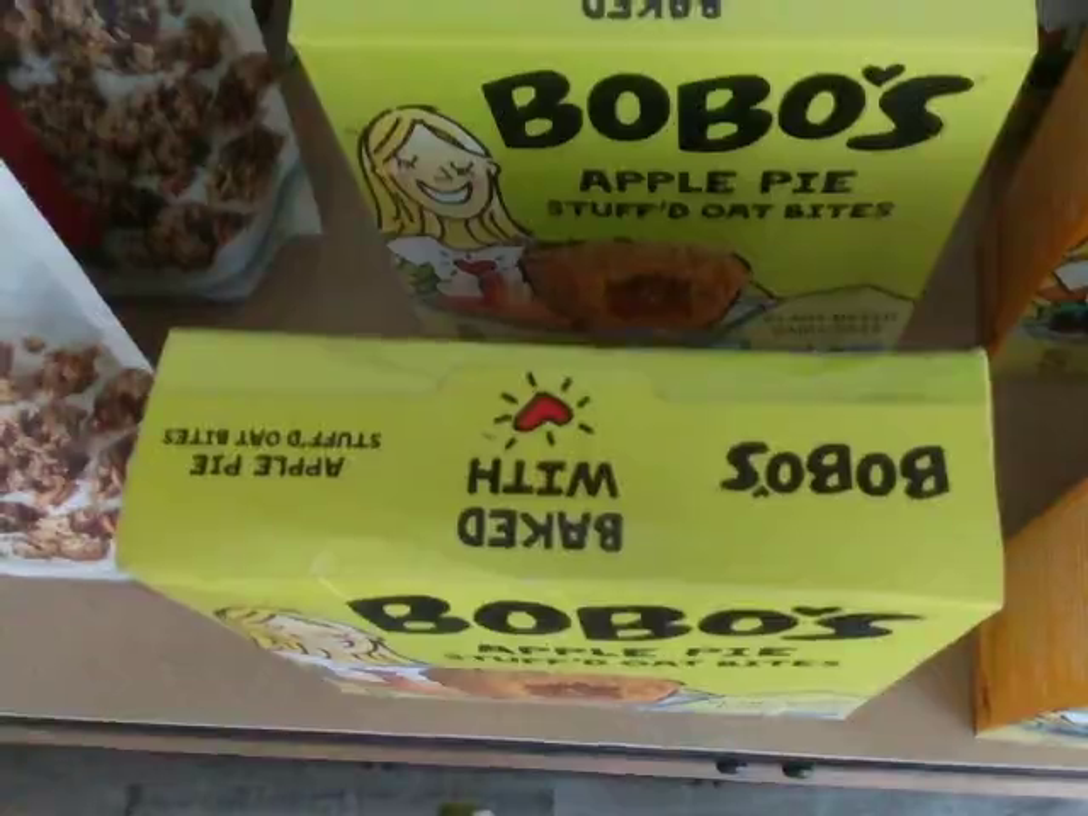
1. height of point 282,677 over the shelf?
0 mm.
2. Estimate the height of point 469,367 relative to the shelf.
154 mm.
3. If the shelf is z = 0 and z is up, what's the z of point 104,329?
109 mm.
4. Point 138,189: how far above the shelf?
64 mm.
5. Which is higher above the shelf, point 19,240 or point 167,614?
Point 19,240.
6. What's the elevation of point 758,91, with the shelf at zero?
138 mm.
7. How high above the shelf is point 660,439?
155 mm.
